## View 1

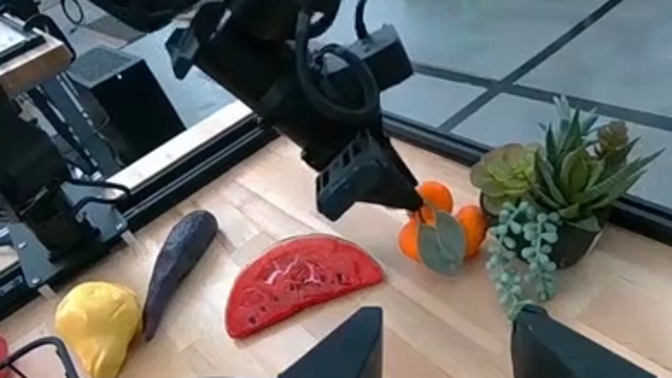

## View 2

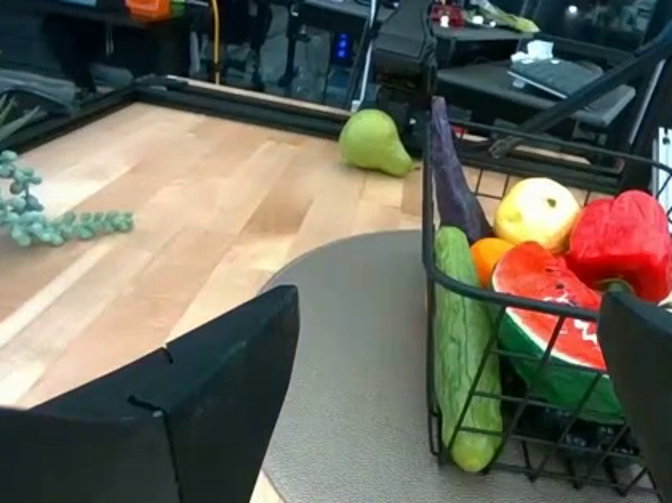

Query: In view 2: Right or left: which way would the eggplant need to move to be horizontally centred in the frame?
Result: left
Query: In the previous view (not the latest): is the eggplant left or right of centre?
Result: left
